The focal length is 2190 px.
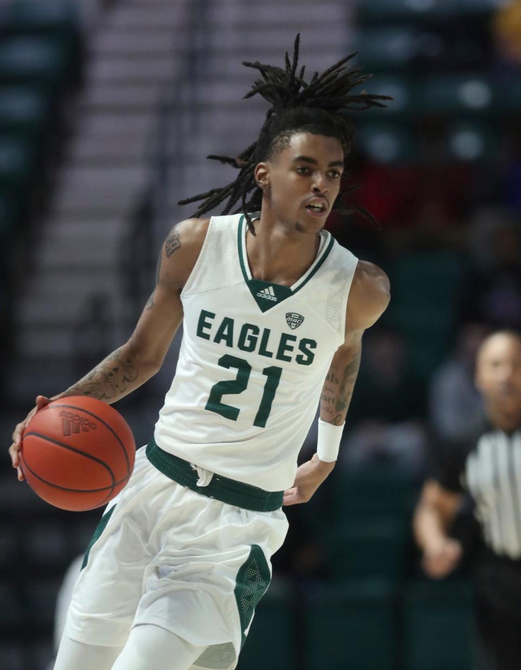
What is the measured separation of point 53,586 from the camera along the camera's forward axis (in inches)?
601

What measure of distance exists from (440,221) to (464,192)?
430 mm

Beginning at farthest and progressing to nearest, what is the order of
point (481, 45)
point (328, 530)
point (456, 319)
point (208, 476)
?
point (481, 45), point (456, 319), point (328, 530), point (208, 476)

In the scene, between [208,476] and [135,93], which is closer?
[208,476]

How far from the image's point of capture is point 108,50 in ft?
77.5

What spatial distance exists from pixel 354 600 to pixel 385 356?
10.8ft

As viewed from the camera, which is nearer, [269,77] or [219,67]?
[269,77]

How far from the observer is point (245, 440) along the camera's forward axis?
677cm

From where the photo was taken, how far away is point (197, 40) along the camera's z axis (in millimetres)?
22906

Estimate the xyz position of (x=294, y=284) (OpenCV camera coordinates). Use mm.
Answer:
(109, -161, 6887)

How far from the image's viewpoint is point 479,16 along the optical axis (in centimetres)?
2137

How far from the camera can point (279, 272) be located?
6.95 m

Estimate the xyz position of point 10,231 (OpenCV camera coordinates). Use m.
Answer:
(-2.18, -0.90, 19.03)

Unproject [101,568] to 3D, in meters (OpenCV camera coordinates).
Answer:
(-0.48, 0.71, 6.67)

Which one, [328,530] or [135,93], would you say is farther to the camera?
[135,93]

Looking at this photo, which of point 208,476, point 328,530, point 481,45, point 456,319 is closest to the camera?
point 208,476

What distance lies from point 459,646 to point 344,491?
6.81 ft

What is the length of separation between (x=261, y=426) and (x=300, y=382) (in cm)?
21

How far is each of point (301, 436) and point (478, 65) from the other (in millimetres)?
14347

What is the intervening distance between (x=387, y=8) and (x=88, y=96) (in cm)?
325

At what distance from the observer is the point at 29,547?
15805mm

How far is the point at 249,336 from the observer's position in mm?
6789

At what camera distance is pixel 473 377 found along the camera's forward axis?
15727 mm
